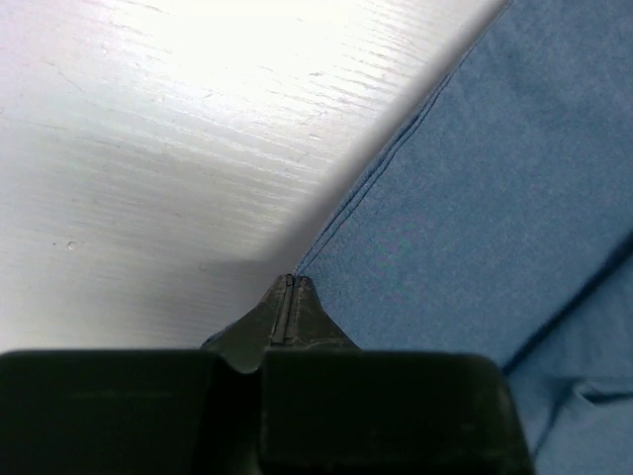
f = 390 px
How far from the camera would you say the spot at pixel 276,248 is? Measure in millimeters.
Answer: It's roughly 181 mm from the lens.
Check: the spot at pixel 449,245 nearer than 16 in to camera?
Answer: Yes
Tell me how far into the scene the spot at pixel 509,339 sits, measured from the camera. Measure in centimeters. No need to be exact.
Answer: It's roughly 23 cm from the lens.
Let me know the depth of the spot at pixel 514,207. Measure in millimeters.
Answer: Maybe 201 mm.
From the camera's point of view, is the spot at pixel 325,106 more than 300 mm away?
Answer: No
